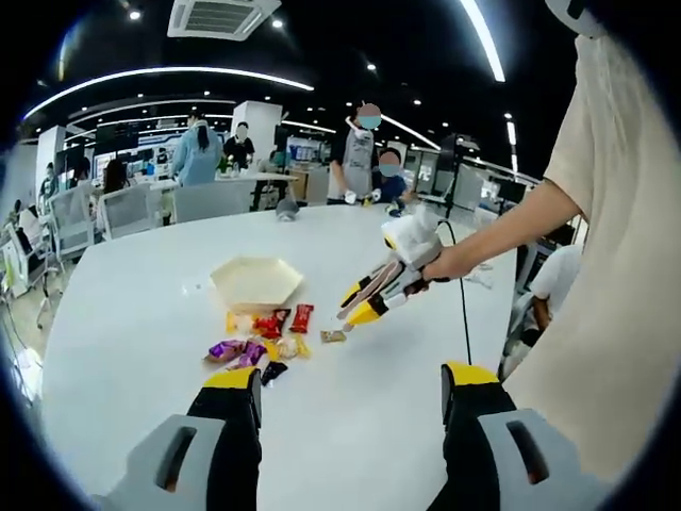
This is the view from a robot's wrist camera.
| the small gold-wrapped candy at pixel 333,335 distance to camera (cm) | 39.6 |
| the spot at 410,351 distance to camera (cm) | 38.6 |
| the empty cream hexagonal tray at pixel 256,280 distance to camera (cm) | 51.1 |
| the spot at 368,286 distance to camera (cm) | 36.0 |
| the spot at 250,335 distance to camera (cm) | 35.6 |
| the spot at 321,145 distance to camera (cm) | 530.6 |
